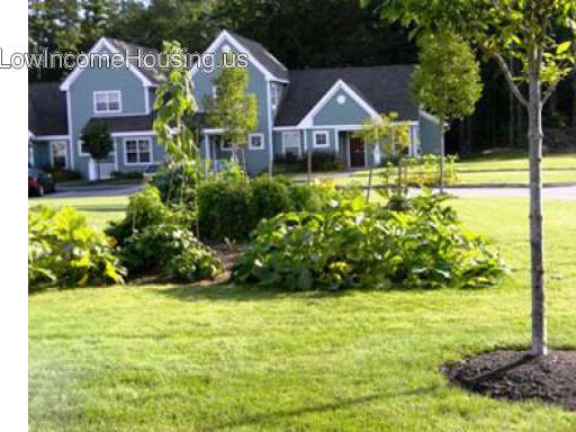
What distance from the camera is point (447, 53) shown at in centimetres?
2051

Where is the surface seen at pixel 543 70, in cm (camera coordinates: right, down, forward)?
(162, -92, 499)

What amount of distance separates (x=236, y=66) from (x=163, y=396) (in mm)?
29982

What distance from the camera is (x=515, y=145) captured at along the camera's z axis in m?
50.9

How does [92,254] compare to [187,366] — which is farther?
[92,254]

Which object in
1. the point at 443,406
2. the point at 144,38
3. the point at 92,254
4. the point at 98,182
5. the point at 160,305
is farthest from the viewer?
the point at 144,38

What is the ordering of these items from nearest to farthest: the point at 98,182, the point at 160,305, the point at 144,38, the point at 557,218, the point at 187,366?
1. the point at 187,366
2. the point at 160,305
3. the point at 557,218
4. the point at 98,182
5. the point at 144,38

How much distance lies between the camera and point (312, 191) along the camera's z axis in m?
11.0

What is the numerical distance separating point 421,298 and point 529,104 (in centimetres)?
264

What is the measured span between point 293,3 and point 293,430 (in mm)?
49222

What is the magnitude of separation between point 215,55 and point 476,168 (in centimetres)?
1359

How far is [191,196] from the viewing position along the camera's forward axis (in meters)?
11.5

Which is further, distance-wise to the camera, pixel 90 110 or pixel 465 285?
pixel 90 110

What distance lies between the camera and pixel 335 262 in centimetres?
787

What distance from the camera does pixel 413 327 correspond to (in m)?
6.01

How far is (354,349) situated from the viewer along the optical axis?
5.47 metres

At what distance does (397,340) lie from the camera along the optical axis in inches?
223

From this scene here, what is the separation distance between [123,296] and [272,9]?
4708 cm

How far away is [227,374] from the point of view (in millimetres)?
5001

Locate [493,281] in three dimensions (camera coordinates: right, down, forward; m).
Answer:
(1.98, 0.64, 7.65)

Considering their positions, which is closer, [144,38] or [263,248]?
[263,248]

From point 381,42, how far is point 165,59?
4340cm

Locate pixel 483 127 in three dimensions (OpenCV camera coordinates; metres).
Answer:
(13.01, -5.89, 52.76)
